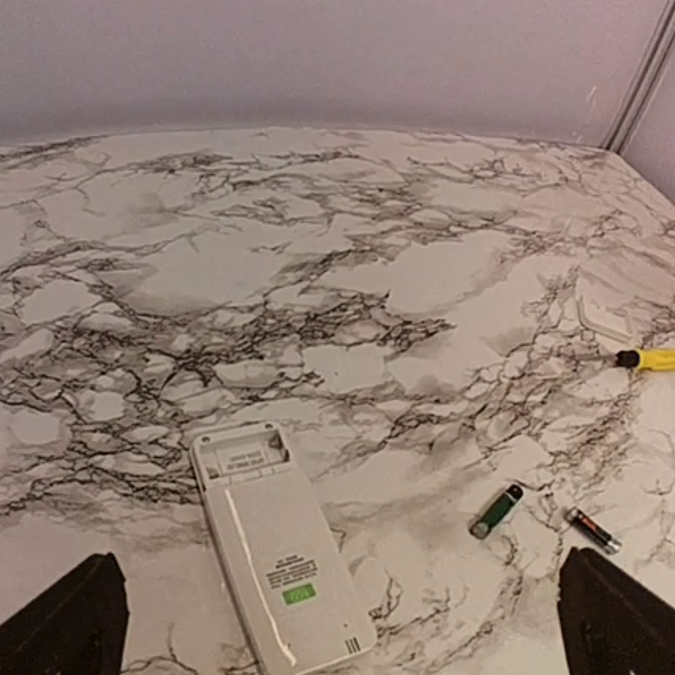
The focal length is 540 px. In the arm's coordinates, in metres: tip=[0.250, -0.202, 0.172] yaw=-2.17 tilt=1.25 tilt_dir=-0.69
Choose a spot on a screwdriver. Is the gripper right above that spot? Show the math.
Screwdriver: pixel (637, 359)
Where the gripper would land: below the picture
Error right in the picture ≈ 0.293 m
Error up in the picture ≈ 0.234 m
Picture right, in the arm's axes = (cos(yaw), sin(yaw)) = (cos(-2.17), sin(-2.17)) = (-0.564, -0.826)
Picture up, in the arm's axes = (-sin(yaw), cos(yaw)) = (0.826, -0.564)
Move = error right × picture right + error up × picture up = 0.293 × (-0.564, -0.826) + 0.234 × (0.826, -0.564) = (0.028, -0.374) m
New position = tip + move = (0.250, -0.202) + (0.028, -0.374) = (0.278, -0.576) m
Length of the move = √(0.028² + (-0.374)²) = 0.375 m
Lined up (within 0.02 m)? 0.375 ≥ 0.02, so no
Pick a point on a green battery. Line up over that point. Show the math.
Green battery: pixel (501, 506)
Where the gripper would land: below the picture
Error right in the picture ≈ 0.133 m
Error up in the picture ≈ 0.102 m
Picture right, in the arm's axes = (cos(yaw), sin(yaw)) = (cos(-2.17), sin(-2.17)) = (-0.564, -0.826)
Picture up, in the arm's axes = (-sin(yaw), cos(yaw)) = (0.826, -0.564)
Move = error right × picture right + error up × picture up = 0.133 × (-0.564, -0.826) + 0.102 × (0.826, -0.564) = (0.009, -0.167) m
New position = tip + move = (0.250, -0.202) + (0.009, -0.167) = (0.259, -0.369) m
Length of the move = √(0.009² + (-0.167)²) = 0.167 m
Lined up already (within 0.02 m)? 0.167 ≥ 0.02, so no
